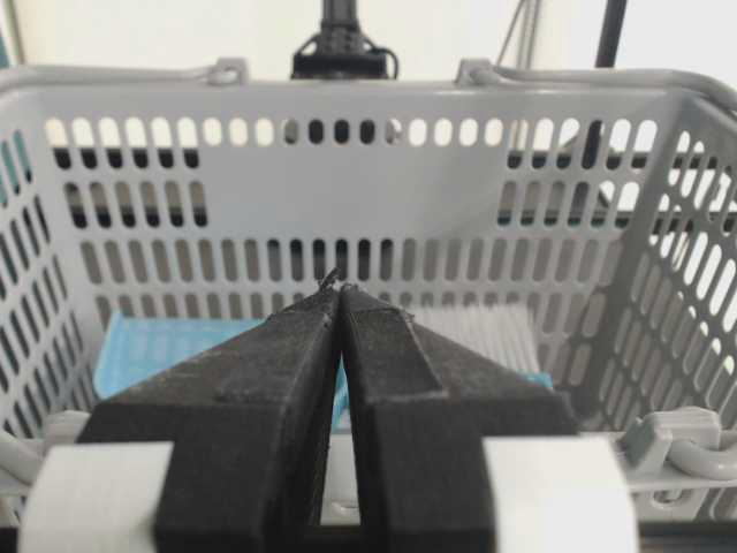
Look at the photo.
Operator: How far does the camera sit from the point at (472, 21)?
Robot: 1122 millimeters.
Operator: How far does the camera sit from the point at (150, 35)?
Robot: 1164 millimeters.
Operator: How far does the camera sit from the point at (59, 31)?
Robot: 1173 millimeters.
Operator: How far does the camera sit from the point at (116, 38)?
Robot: 1173 millimeters.
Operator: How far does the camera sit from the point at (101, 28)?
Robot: 1166 millimeters.
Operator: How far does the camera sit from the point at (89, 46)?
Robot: 1184 millimeters.
